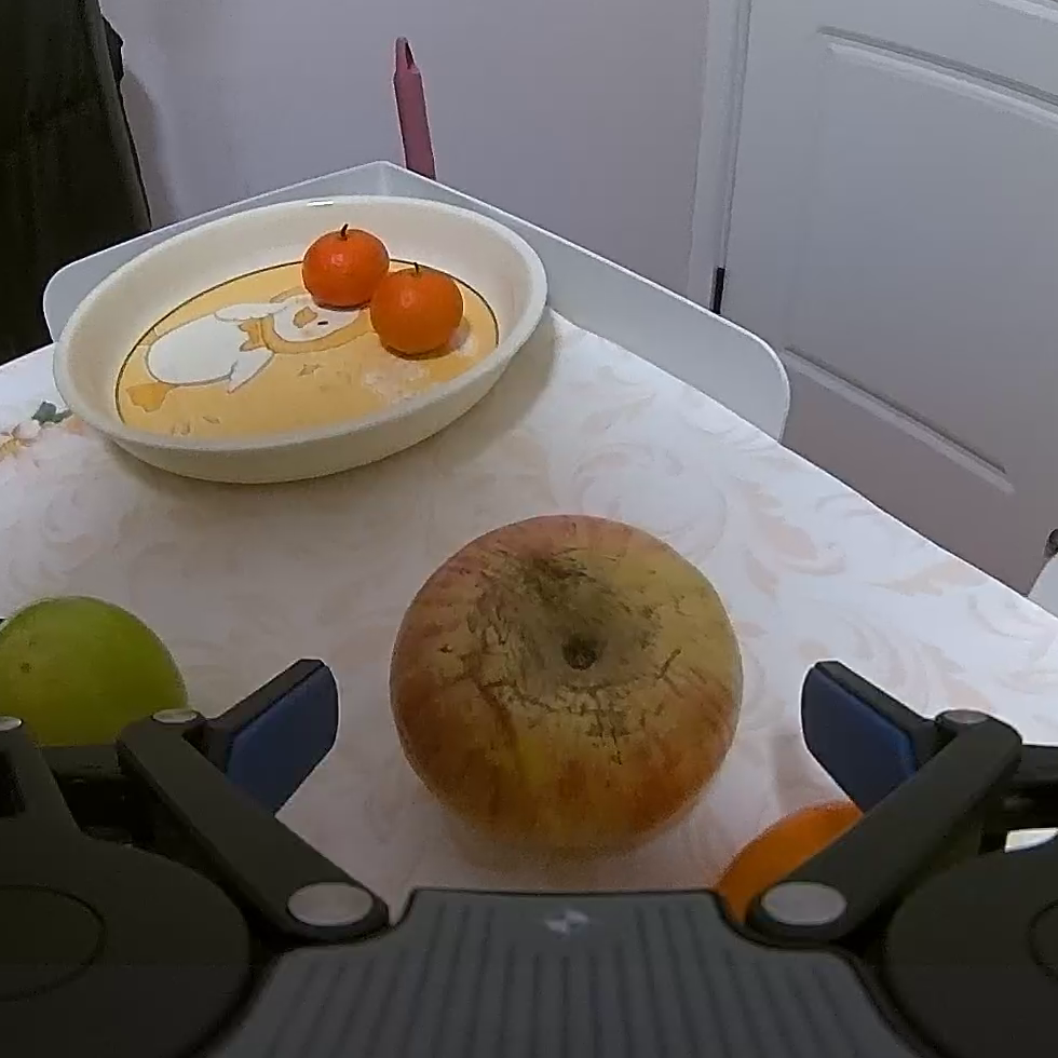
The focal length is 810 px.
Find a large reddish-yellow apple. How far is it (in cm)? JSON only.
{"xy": [567, 676], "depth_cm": 14.5}
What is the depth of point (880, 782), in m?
0.105
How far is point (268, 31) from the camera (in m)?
0.739
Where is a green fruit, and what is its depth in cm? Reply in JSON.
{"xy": [76, 666], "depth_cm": 15.1}
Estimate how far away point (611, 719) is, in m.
0.142
